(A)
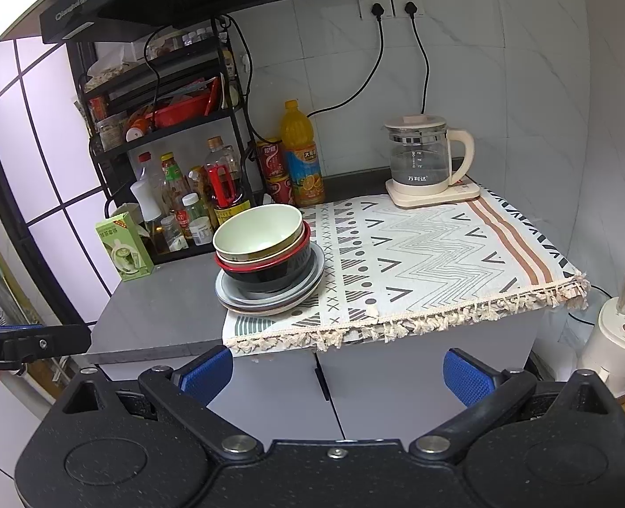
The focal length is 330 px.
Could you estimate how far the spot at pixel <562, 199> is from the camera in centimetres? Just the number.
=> 98.2
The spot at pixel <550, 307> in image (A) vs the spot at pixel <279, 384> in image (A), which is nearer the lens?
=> spot at pixel <550, 307> in image (A)
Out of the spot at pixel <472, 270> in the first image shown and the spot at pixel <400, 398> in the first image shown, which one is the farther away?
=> spot at pixel <400, 398> in the first image shown
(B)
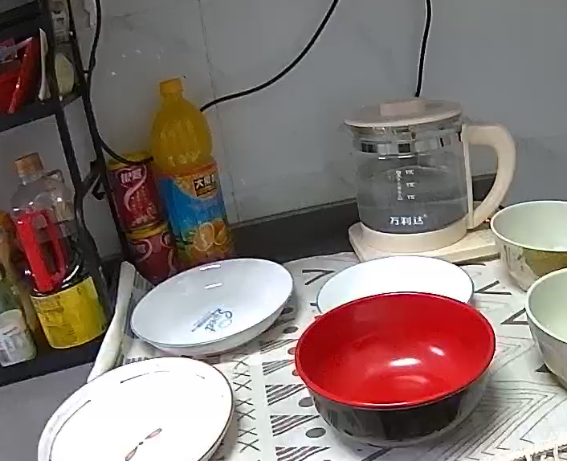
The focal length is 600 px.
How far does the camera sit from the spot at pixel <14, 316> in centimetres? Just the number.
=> 73.1
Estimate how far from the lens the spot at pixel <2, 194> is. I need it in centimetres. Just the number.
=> 83.3
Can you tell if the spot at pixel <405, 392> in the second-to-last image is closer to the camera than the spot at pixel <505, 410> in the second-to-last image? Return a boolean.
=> false
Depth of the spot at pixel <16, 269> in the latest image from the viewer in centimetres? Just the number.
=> 73.5
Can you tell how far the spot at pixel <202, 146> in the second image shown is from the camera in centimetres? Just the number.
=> 79.7
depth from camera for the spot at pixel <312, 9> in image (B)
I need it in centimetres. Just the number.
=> 82.5
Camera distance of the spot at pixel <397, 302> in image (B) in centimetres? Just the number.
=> 55.8
